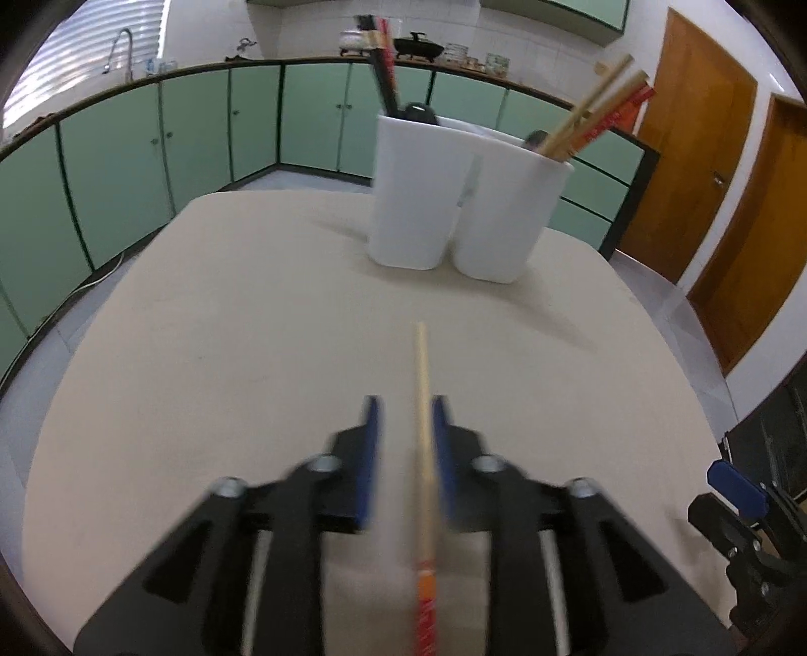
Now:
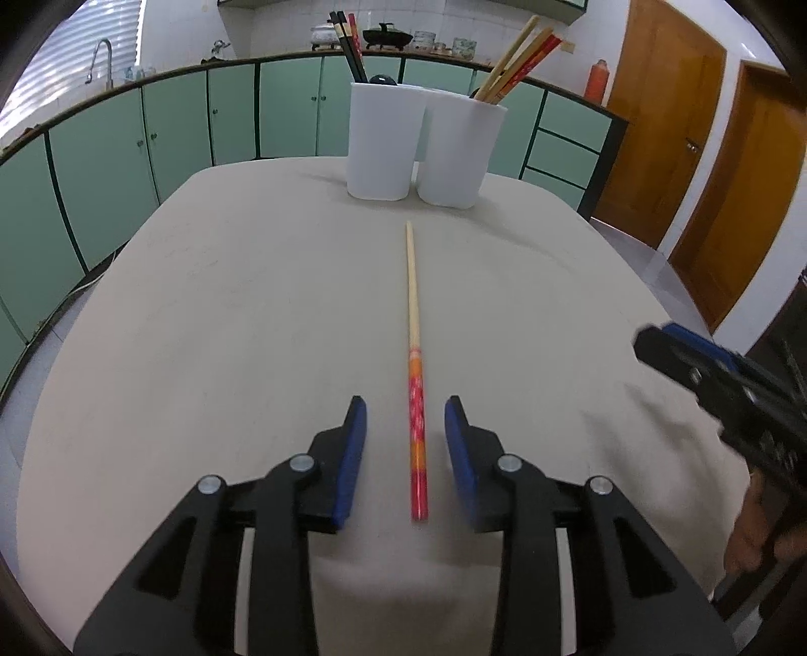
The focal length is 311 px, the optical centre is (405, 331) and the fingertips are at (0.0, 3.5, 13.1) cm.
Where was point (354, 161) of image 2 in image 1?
[381, 216]
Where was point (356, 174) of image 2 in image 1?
[381, 235]
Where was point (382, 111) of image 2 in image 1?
[421, 158]
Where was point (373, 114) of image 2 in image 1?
[410, 161]
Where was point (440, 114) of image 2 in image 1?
[490, 167]
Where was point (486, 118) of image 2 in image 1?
[548, 178]
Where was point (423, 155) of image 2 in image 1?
[465, 216]
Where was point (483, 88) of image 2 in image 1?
[552, 139]
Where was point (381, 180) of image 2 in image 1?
[410, 244]
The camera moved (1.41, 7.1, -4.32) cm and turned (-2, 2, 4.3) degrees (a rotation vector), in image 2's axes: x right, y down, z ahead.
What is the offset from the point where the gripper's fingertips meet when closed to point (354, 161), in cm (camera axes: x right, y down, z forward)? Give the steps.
Match in image 1: (381, 216)
Lens distortion: too large to triangulate
Depth: about 26.3 cm
Right of the camera: about -4.9 cm
Down from the camera: about -16.2 cm
From the fingertips = (right, down, depth) - fingertips = (-4.9, -16.2, 26.3) - (0.0, 3.5, 13.1) = (-4.9, -19.7, 13.2) cm
Between the fingers? no
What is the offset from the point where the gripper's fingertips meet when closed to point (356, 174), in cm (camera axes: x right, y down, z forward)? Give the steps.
Match in image 1: (381, 235)
Lens distortion: too large to triangulate
Depth: about 27.3 cm
Right of the camera: about -4.8 cm
Down from the camera: about -15.3 cm
From the fingertips = (right, down, depth) - fingertips = (-4.8, -15.3, 27.3) - (0.0, 3.5, 13.1) = (-4.8, -18.8, 14.2) cm
Between the fingers? no
